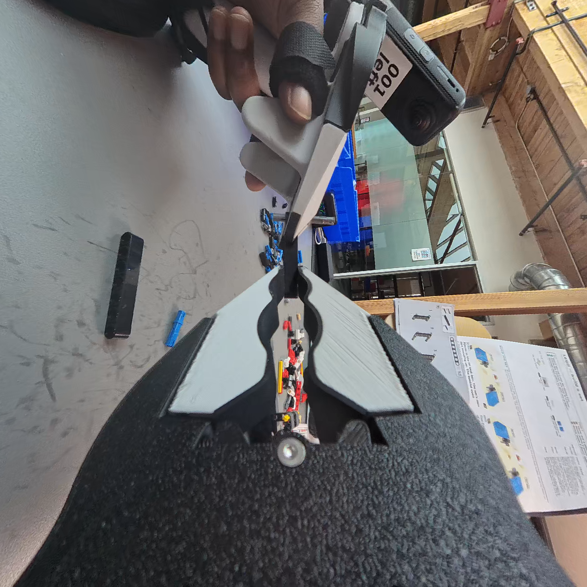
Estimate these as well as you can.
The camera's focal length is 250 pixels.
Going straight from the surface at x=31, y=448 to the surface at x=454, y=127 covers 6.23 meters.
Going straight from the surface at x=565, y=36 to the surface at x=564, y=335 covers 3.84 meters.
Going straight from the surface at x=409, y=114 to the surface at x=490, y=149 covers 5.74 meters.
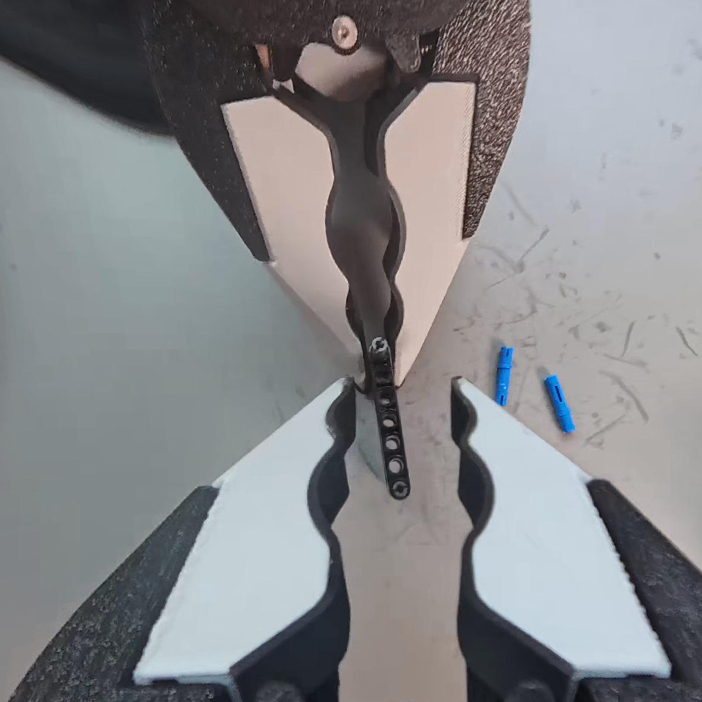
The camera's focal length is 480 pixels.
Going straight from the surface at x=277, y=373 to the surface at x=683, y=2 covers 0.23 meters.
Going straight from the surface at x=538, y=660 to the surface at x=136, y=521 covers 0.18 meters.
Going straight from the surface at x=446, y=350 to the surface at x=45, y=481 covers 0.17 meters.
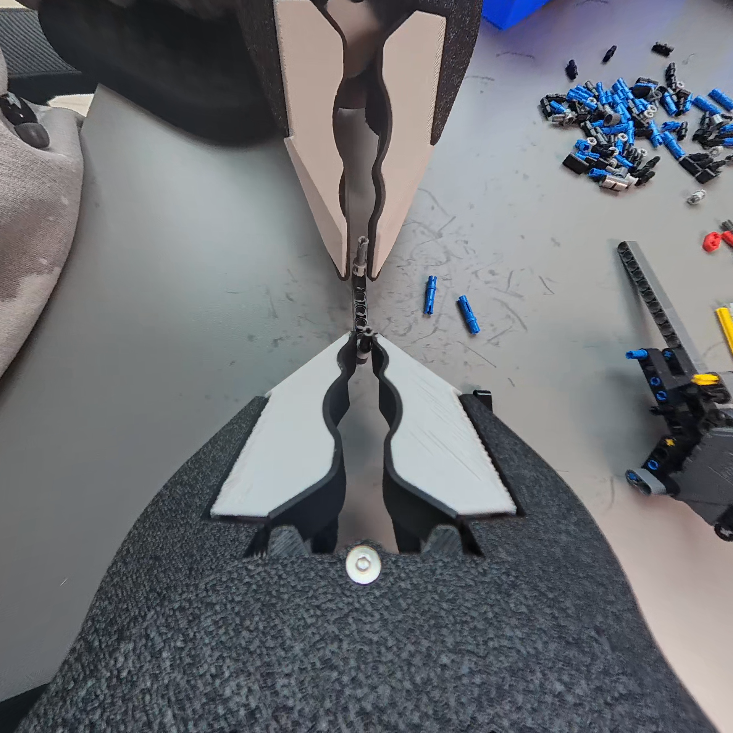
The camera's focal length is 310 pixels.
Going straight from the surface at x=452, y=336 to the surface at x=684, y=373 covers 0.12 meters.
Going straight from the surface at x=242, y=207 to the surface at x=361, y=3 covers 0.11 meters.
Going straight from the surface at x=196, y=74 to the surface at x=701, y=501 covers 0.37 meters.
